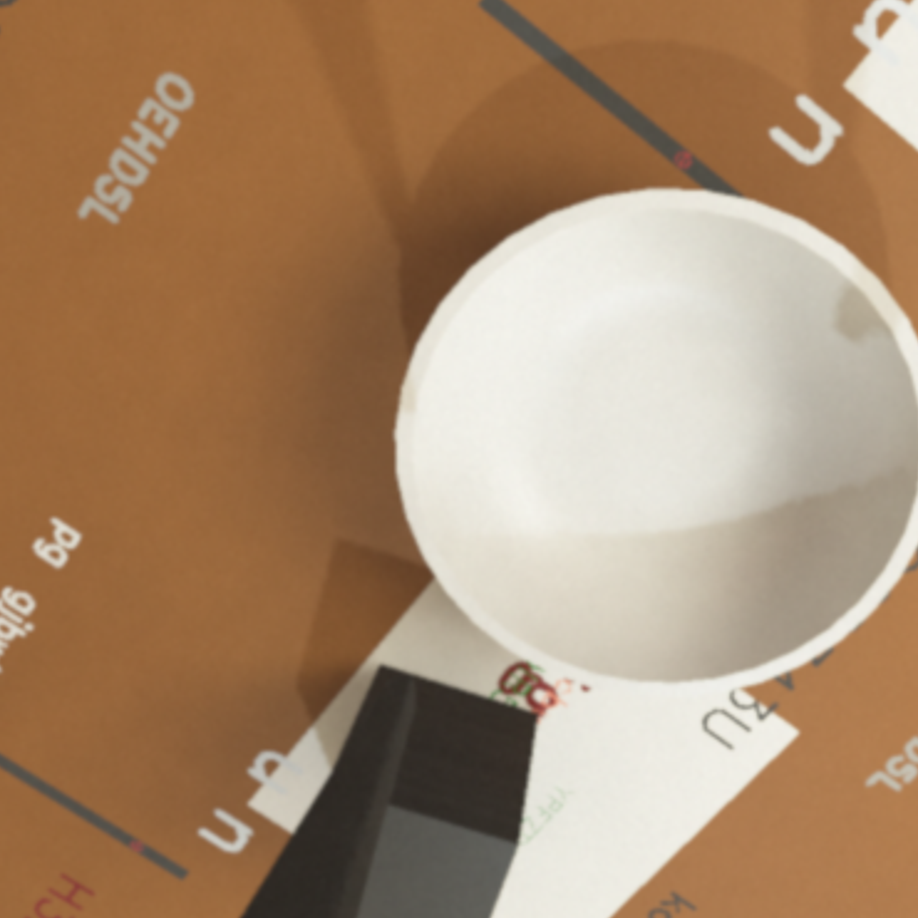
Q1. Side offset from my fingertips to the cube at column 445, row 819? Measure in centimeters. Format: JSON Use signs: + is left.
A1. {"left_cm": 3.9}

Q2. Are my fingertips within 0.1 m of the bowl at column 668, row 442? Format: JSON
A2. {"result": true}

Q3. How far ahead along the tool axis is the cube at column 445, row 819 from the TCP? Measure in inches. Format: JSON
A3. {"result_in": 1.0}

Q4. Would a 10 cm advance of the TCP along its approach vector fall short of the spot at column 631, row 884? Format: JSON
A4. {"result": false}

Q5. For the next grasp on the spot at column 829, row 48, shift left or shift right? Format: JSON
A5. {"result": "right"}

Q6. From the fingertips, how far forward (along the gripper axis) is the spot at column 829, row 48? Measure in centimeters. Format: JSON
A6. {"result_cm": 6.3}

